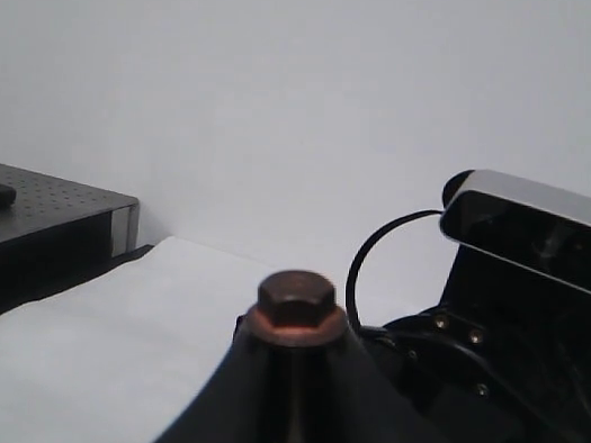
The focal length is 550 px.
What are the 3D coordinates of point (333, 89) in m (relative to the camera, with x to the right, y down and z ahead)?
(0.050, -0.172, 0.721)

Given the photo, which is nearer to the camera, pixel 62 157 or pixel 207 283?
pixel 207 283

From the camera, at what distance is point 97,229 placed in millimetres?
754

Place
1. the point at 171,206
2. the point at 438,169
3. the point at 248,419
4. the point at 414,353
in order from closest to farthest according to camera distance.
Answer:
the point at 248,419 < the point at 414,353 < the point at 438,169 < the point at 171,206

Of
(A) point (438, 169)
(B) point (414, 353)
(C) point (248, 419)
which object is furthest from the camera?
(A) point (438, 169)

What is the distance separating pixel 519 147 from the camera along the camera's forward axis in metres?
0.673

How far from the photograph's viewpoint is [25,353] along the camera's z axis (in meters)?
0.492

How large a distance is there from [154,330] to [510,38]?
20.37 inches

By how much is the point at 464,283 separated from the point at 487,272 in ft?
0.034

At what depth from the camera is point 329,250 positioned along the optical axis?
77.0 centimetres

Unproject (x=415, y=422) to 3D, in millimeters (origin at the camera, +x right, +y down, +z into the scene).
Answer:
(17, 28, 79)

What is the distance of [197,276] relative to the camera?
724mm

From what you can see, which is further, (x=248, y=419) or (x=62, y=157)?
(x=62, y=157)

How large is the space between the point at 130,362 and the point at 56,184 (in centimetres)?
43.6

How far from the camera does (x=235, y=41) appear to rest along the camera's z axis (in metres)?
0.744

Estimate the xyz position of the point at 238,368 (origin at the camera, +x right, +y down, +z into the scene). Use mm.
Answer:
(-10, 25, 94)

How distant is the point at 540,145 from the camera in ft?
2.185

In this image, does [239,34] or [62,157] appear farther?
[62,157]

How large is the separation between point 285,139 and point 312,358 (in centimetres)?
66.8

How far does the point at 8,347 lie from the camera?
0.497 metres

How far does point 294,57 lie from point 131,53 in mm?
243

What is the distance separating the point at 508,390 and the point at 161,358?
39.9cm

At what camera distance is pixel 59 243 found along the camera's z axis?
2.237 ft
